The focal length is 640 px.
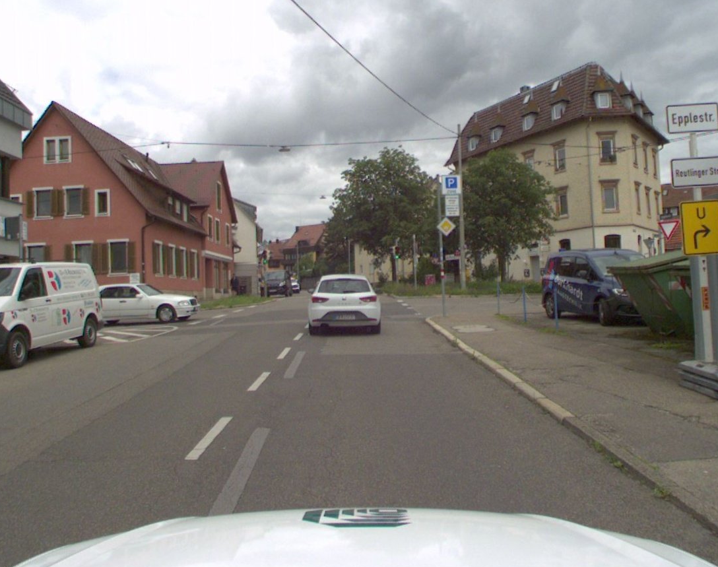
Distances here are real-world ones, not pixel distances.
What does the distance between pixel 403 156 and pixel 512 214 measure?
14.8m

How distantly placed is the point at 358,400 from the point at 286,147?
24.2m

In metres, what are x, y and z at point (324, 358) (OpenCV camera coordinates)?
(-0.61, 1.28, 11.17)

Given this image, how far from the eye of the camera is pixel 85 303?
47.0ft

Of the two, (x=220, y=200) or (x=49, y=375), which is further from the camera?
(x=220, y=200)

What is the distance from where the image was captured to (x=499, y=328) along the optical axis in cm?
1501

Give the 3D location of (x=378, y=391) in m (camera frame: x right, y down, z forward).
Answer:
(0.23, 1.33, 8.10)

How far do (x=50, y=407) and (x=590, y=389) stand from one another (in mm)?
6388

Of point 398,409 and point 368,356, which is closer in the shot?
point 398,409

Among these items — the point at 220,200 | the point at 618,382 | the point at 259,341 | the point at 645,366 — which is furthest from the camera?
the point at 220,200

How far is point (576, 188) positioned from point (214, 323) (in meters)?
32.1

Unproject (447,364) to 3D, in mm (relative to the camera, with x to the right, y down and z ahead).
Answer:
(1391, 1269, 10242)

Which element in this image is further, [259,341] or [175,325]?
[175,325]

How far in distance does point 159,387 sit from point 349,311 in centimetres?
633

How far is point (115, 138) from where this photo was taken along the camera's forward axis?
38.5m

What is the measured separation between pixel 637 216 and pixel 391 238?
16818 mm

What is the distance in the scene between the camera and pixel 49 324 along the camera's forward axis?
1272cm

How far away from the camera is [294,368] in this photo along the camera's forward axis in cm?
1014

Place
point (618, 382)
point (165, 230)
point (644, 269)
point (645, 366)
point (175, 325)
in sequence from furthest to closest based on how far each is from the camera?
point (165, 230) → point (175, 325) → point (644, 269) → point (645, 366) → point (618, 382)

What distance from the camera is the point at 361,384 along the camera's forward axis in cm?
858

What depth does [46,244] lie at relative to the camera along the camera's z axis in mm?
30804

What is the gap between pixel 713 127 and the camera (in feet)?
23.4

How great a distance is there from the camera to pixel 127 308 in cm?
2165
